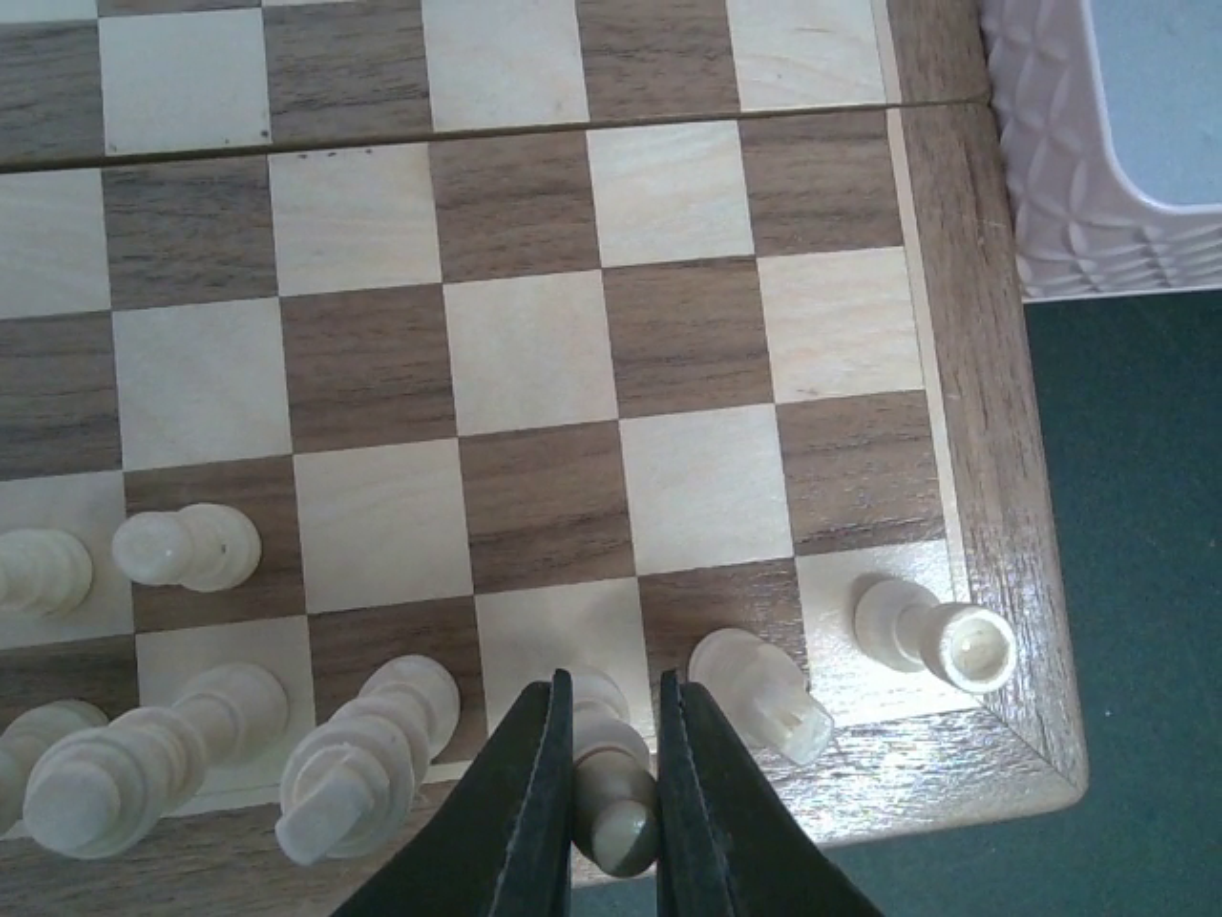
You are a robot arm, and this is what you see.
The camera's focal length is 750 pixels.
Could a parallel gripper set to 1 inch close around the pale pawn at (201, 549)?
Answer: Yes
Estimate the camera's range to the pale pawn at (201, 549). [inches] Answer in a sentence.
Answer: It's about 5 inches away.
